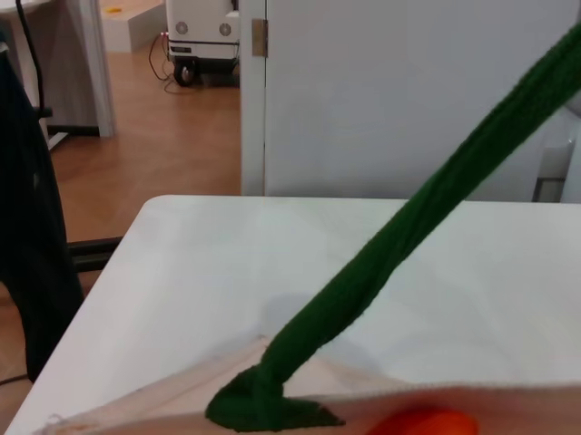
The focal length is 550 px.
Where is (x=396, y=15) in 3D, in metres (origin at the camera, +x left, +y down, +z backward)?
(-0.123, -0.251, -0.683)

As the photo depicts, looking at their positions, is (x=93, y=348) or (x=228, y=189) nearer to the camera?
(x=93, y=348)

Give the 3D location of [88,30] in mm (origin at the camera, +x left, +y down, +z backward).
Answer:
(943, -856, -2516)

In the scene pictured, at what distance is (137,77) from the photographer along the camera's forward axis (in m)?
3.824

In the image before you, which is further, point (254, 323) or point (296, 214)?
point (296, 214)

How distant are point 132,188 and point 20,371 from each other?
3.555ft

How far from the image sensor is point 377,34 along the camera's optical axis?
69.3 centimetres

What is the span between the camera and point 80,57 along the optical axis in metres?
2.563

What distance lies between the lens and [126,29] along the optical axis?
4.017 m

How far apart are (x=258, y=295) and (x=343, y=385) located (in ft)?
0.454

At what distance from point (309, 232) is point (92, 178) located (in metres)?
1.939

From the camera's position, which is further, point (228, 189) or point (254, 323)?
point (228, 189)

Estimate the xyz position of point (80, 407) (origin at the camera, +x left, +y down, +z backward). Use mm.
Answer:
(158, 138, -405)

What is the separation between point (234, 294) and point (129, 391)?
0.141m

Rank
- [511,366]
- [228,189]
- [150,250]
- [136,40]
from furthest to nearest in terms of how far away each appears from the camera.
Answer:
1. [136,40]
2. [228,189]
3. [150,250]
4. [511,366]

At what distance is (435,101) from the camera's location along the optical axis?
2.401 ft

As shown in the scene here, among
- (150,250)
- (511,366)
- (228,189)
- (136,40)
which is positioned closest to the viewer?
(511,366)

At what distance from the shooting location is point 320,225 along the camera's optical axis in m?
0.658

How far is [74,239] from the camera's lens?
191.1cm

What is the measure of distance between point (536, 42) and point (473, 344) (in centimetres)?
42.9

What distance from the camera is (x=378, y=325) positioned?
493 millimetres

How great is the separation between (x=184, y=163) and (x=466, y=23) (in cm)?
196.9

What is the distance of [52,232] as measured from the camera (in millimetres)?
904
